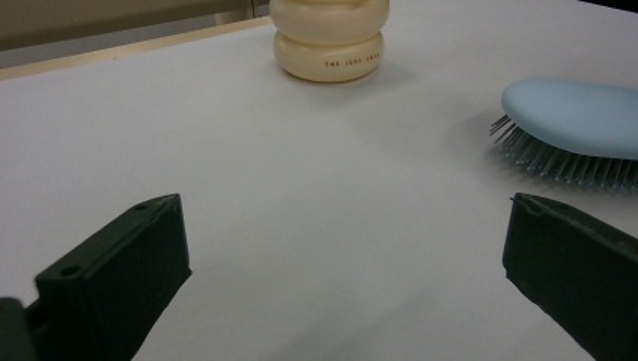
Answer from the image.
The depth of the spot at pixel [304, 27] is 259 mm.
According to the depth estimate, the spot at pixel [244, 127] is 244 mm from the camera.
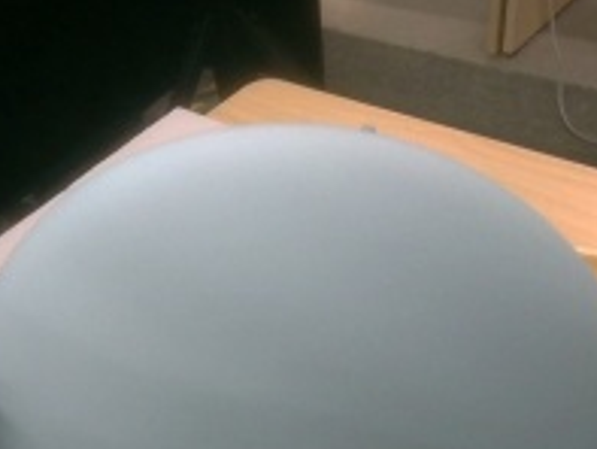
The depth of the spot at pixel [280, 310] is 66 mm.
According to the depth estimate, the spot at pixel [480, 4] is 2123 mm from the camera.
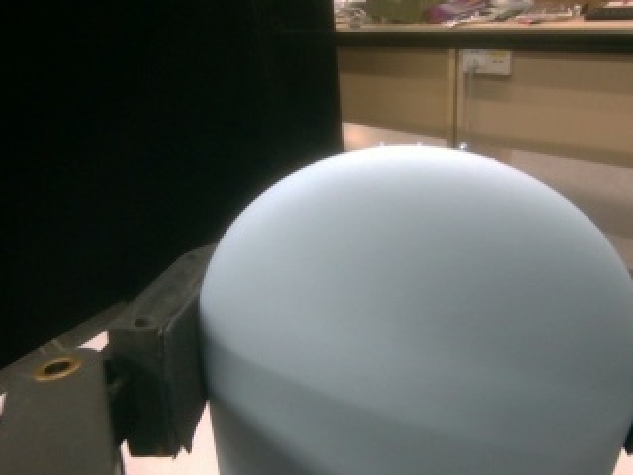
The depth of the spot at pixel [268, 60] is 1324 mm.
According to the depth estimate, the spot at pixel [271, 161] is 1495 mm from the camera.
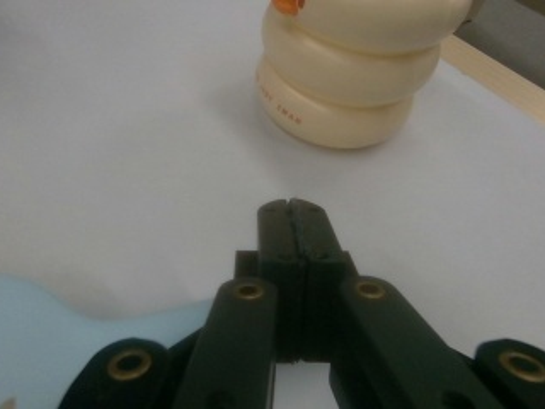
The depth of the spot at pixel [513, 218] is 228 mm.
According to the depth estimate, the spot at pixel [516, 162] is 261 mm from the camera.
